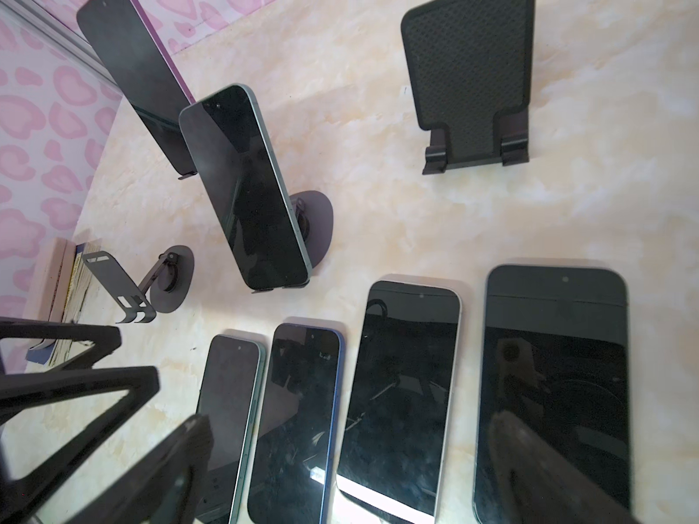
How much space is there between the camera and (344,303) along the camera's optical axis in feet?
0.824

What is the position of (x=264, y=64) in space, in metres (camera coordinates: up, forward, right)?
(0.253, 0.402, -0.116)

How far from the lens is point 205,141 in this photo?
0.737 feet

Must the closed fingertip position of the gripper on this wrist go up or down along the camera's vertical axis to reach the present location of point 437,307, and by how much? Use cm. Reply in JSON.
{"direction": "up", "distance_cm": 2.1}

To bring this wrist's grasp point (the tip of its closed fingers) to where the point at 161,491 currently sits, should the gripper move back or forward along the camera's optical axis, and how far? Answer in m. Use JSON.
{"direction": "back", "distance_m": 0.019}

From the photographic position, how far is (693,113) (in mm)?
175

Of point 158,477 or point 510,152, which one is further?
point 510,152

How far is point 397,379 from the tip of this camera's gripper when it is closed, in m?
0.121

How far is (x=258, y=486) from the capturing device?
237 mm

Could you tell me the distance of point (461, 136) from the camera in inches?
8.08

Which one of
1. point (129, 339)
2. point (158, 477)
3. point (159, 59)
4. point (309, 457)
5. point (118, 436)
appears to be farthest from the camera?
point (129, 339)

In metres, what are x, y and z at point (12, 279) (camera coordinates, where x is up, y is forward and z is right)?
(-0.031, 0.552, -0.641)

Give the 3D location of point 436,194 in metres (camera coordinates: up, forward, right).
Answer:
(0.051, 0.237, 0.070)

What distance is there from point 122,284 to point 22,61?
0.588m

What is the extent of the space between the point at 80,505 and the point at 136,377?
0.349 metres

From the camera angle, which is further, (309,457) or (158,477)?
(309,457)

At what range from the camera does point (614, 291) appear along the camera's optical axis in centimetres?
16.2

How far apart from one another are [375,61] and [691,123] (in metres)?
0.250

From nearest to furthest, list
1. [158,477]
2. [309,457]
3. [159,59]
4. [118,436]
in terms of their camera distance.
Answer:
[158,477]
[309,457]
[159,59]
[118,436]

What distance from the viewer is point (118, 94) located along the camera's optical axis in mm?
692

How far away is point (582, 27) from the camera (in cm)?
21.7

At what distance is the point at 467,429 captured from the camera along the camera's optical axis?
187 millimetres

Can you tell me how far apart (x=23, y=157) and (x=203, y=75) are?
41.1 centimetres

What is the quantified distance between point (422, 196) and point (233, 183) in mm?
153

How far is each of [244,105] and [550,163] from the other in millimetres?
215

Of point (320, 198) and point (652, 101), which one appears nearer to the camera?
point (652, 101)

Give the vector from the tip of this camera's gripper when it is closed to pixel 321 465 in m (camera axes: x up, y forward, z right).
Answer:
(-0.090, 0.123, -0.019)
